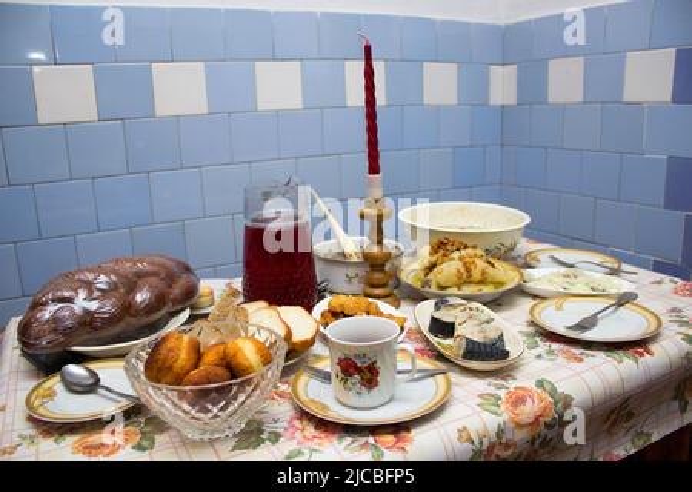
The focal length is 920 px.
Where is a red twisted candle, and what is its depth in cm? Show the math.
Pixel: (371, 111)
Edge pixels: (363, 36), (374, 172)
Size in the image = √((374 - 363)² + (172 - 36)²) = 136 px
True size ≈ 20.9 cm
Distance from the camera = focal length × true size / size in the image = 920 × 20.9 / 136 = 141.4 cm
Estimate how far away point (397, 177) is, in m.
2.355
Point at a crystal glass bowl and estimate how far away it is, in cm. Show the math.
Pixel: (209, 397)
Edge pixels: (142, 400), (277, 380)
Size in the image = √((277 - 142)² + (400 - 380)²) = 136 px
True size ≈ 16.2 cm
Distance from the camera = focal length × true size / size in the image = 920 × 16.2 / 136 = 109.6 cm
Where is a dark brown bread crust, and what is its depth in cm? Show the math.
Pixel: (105, 302)
Edge pixels: (19, 329), (194, 274)
Size in the image = √((194 - 19)² + (329 - 274)²) = 183 px
True size ≈ 26.0 cm
Distance from the camera = focal length × true size / size in the image = 920 × 26.0 / 183 = 130.7 cm
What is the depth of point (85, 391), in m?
1.210
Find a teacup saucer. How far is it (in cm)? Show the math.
Pixel: (383, 414)
Edge pixels: (294, 400), (448, 395)
Size in the image = √((448 - 294)² + (400 - 395)²) = 154 px
True size ≈ 19.6 cm
Distance from the camera = focal length × true size / size in the image = 920 × 19.6 / 154 = 117.1 cm
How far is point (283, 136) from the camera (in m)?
2.136
